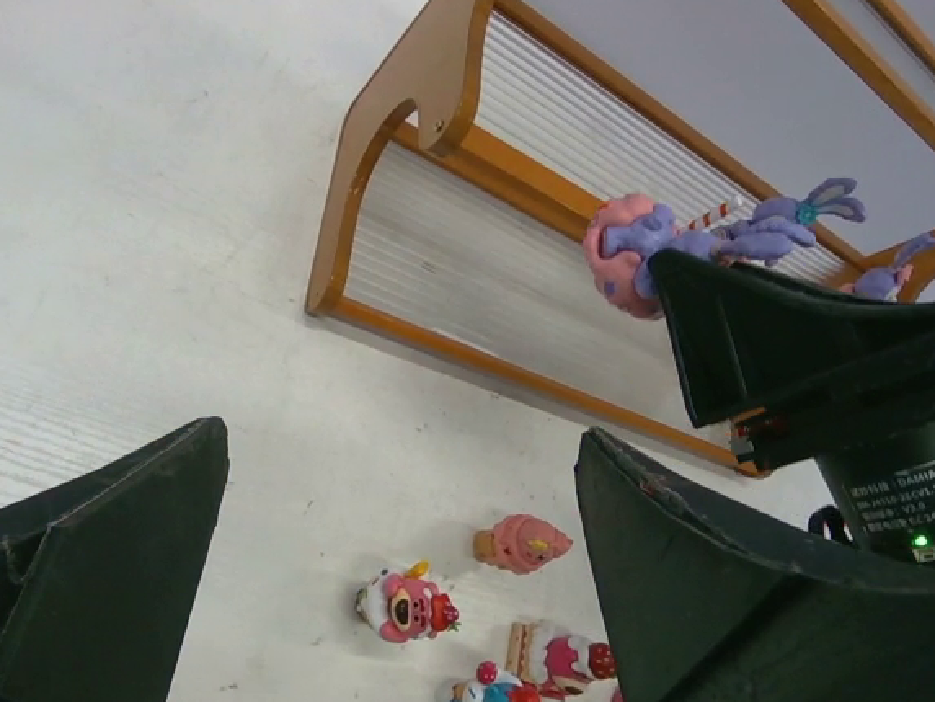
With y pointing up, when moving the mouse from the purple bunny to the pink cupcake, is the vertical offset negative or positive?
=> negative
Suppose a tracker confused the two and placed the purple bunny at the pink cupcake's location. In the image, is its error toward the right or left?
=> left
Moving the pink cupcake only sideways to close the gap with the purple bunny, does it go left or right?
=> right
